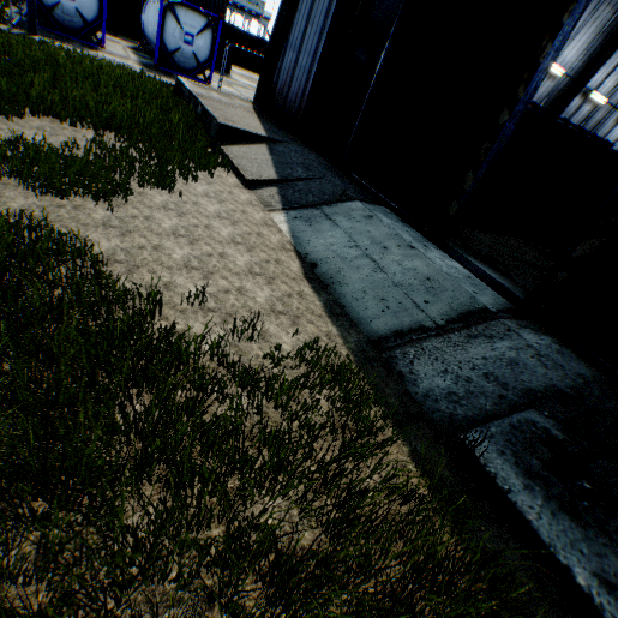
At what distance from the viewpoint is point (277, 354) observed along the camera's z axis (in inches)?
170

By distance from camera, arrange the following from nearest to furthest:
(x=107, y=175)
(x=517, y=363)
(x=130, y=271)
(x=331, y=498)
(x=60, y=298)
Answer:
(x=331, y=498) < (x=60, y=298) < (x=130, y=271) < (x=517, y=363) < (x=107, y=175)

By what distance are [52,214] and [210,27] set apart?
1959 cm

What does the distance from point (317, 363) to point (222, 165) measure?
729 cm

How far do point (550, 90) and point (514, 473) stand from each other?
25.3 metres

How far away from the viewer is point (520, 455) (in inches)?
161

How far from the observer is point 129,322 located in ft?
12.3

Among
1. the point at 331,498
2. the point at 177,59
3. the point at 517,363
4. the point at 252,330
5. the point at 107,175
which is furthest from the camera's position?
the point at 177,59

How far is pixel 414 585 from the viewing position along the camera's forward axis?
8.37 feet

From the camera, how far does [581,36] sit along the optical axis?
20.4 meters

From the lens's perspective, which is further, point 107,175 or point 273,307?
point 107,175

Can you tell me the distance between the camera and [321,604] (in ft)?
7.07

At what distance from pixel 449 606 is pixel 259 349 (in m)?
2.94

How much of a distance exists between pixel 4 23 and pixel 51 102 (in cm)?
1106

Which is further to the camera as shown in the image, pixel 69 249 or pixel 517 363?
pixel 517 363

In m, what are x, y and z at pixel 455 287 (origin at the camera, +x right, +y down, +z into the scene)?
(2.51, -0.35, 6.76)

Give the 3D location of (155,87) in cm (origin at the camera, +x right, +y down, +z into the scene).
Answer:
(-557, -796, 1429)

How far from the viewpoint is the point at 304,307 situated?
18.6 ft

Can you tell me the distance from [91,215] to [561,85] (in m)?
25.9

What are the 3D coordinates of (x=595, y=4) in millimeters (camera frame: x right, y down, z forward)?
(13243, -14022, 19372)

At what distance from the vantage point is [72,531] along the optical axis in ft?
6.87

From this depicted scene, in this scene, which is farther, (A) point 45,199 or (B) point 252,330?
(A) point 45,199

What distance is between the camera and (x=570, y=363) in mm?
5671
